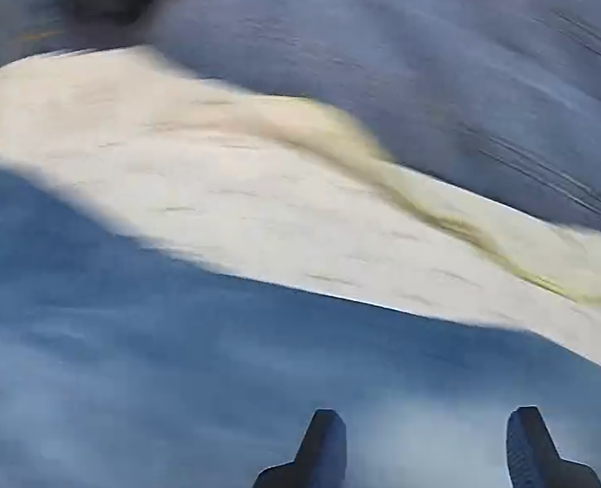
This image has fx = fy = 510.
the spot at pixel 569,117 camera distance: 0.355 m
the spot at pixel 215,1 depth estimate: 0.359 m
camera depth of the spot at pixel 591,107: 0.351 m
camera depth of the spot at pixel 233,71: 0.370 m
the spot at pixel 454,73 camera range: 0.358 m
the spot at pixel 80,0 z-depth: 0.359 m
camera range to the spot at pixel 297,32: 0.361 m
